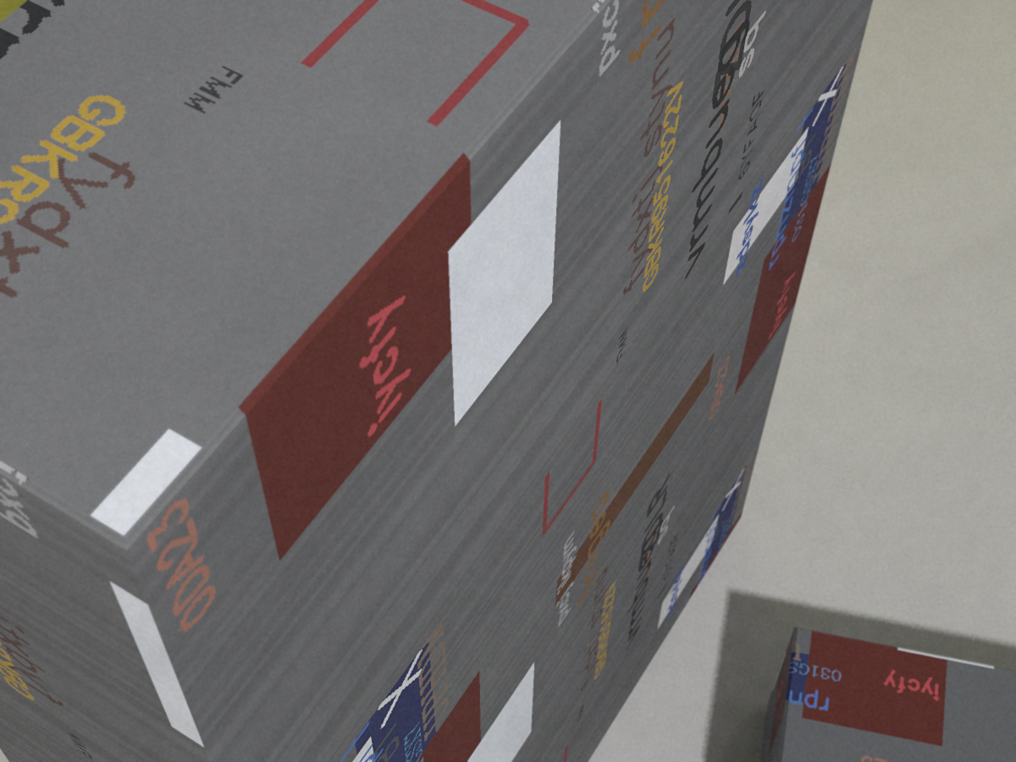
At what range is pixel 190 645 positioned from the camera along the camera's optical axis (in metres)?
0.159

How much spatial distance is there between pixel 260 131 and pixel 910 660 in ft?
0.888

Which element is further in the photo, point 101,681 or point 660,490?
point 660,490

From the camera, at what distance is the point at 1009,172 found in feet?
1.800

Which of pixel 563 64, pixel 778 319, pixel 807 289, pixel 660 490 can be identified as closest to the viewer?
pixel 563 64

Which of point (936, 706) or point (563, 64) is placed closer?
point (563, 64)

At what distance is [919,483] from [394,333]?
1.104ft

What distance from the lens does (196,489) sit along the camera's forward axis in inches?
5.68

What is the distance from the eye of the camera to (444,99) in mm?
170

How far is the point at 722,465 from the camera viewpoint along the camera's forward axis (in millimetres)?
394

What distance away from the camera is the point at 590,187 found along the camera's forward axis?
0.204 m

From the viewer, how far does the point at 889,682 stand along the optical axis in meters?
0.382

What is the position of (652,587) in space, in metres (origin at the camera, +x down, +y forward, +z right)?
(0.051, 0.385, 0.036)

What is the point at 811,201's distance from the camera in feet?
1.115

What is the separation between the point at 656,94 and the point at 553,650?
14.1cm

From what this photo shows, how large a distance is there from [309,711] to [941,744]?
0.723 ft

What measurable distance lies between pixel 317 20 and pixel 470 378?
1.91 inches

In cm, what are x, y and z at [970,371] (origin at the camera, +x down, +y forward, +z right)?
(-0.3, 49.8, 14.9)

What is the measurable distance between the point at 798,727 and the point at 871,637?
7.7cm

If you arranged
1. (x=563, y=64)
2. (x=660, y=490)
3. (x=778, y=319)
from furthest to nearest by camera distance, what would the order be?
(x=778, y=319), (x=660, y=490), (x=563, y=64)

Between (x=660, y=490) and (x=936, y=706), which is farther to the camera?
(x=936, y=706)

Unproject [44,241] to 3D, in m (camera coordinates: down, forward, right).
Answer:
(-0.014, 0.158, -0.047)

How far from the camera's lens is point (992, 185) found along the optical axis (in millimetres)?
545
